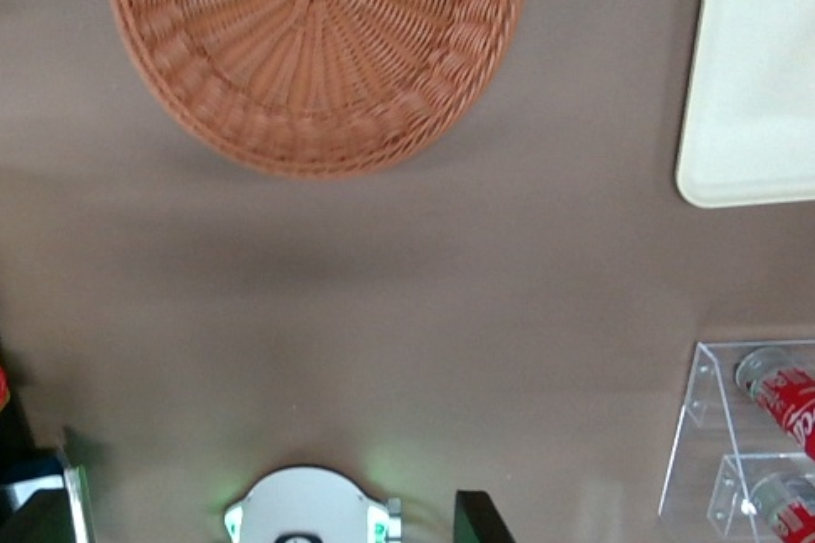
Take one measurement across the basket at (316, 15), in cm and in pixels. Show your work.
Physical size ≈ 28.3 cm
Edge pixels: (119, 29), (513, 29)
Size in pixels = 513 - 119 = 394 px
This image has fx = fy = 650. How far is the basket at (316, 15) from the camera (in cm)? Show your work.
Distance = focal length × physical size / size in pixels = 650 × 28.3 / 394 = 46.7 cm
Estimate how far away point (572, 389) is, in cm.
66.4
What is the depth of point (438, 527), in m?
0.761
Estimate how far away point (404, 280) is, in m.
0.617
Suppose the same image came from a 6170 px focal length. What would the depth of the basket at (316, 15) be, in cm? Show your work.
Distance = focal length × physical size / size in pixels = 6170 × 28.3 / 394 = 443.2 cm
